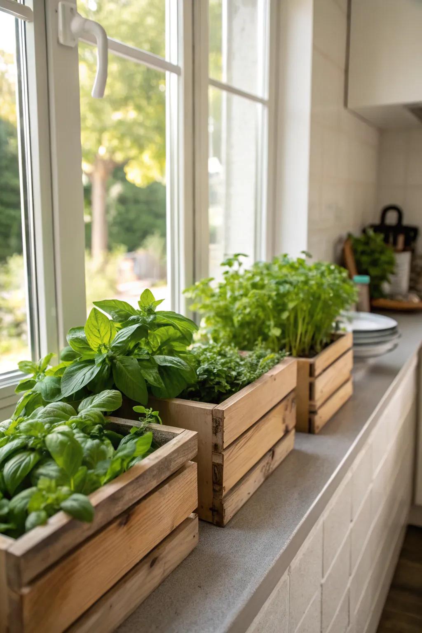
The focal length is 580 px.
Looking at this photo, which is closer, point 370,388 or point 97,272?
point 370,388

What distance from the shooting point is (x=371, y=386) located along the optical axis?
1589 millimetres

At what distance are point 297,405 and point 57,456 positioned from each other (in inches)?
30.3

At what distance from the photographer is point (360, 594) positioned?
1.46m

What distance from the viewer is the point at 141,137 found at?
22.7 ft

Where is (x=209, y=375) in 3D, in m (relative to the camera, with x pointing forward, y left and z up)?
(0.97, 0.00, -0.10)

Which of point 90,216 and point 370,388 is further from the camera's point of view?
point 90,216

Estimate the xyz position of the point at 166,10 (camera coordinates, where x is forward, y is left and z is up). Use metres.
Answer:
(1.41, 0.11, 0.75)

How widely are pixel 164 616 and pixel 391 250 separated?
2.11 metres

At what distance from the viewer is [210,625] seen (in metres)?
0.66

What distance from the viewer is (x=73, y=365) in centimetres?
82

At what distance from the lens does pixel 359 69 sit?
7.29 feet

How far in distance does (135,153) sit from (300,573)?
672cm

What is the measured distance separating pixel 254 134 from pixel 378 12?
2.59 feet

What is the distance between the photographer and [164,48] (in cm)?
143

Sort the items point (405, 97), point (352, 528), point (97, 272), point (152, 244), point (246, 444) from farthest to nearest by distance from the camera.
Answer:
point (97, 272)
point (152, 244)
point (405, 97)
point (352, 528)
point (246, 444)

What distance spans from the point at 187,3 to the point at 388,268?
1.44 m

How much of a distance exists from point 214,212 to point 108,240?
6429mm

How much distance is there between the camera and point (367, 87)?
2.22 metres

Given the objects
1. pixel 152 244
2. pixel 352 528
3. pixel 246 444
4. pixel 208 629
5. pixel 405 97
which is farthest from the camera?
pixel 152 244

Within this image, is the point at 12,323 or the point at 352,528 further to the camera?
the point at 352,528

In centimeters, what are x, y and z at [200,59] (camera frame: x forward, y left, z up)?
(150, 3, 67)

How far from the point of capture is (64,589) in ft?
1.83
